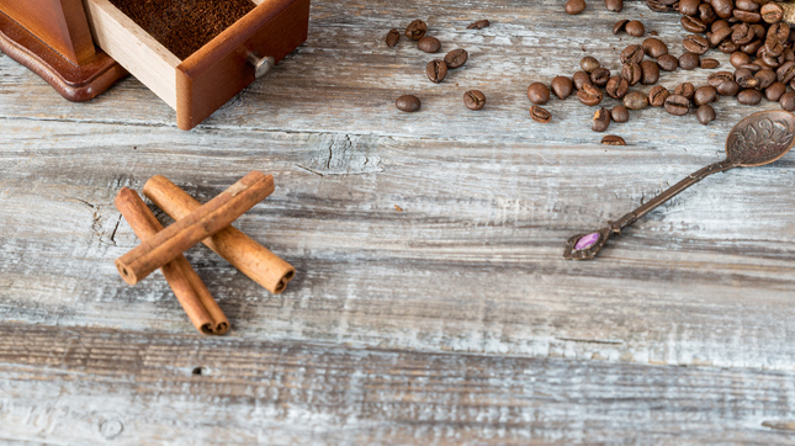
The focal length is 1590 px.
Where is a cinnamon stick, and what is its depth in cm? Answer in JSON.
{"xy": [194, 227], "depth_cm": 64.7}
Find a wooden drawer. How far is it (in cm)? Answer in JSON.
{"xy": [220, 52], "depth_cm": 68.1}
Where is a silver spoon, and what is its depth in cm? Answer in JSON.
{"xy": [738, 152], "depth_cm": 70.1}
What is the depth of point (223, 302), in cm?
65.0
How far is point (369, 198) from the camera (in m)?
0.69
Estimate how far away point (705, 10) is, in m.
0.76
